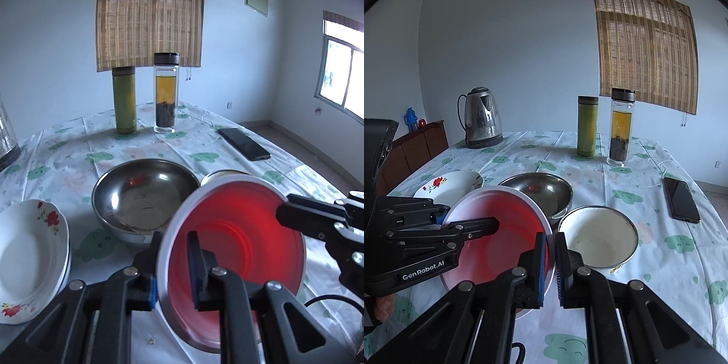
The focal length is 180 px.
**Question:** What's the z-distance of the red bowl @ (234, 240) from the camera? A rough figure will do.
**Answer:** 0.15 m.

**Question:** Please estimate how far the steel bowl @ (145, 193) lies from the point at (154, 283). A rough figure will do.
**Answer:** 0.17 m.

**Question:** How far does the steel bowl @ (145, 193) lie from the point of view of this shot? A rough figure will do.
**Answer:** 0.24 m.

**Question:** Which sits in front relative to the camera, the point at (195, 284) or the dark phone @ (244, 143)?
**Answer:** The point at (195, 284).

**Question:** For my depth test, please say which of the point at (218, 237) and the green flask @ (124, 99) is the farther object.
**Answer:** The green flask @ (124, 99).

